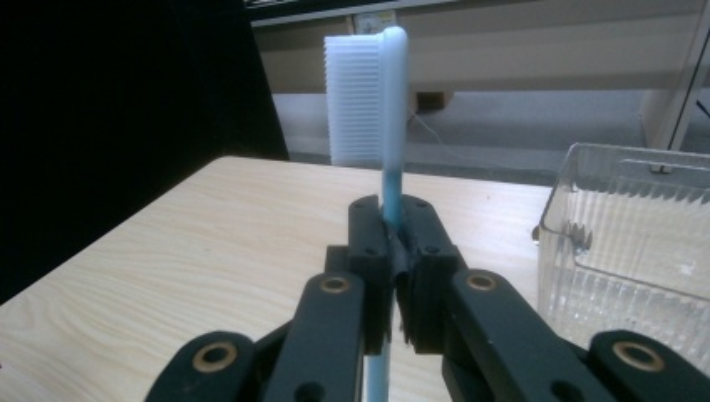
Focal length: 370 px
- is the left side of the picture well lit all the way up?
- no, the upper left is almost completely black.
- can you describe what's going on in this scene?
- a dark two-fingered gripper is holding a pale blue brush or comb-like item upright over a light wood table. a clear ribbed bin sits to the right, and there's a beige panel and a grey floor in the background.
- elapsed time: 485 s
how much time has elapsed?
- 485 seconds
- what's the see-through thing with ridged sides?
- it's a clear plastic container, partly cut off by the edge of the photo.
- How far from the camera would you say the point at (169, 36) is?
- 1.31 m
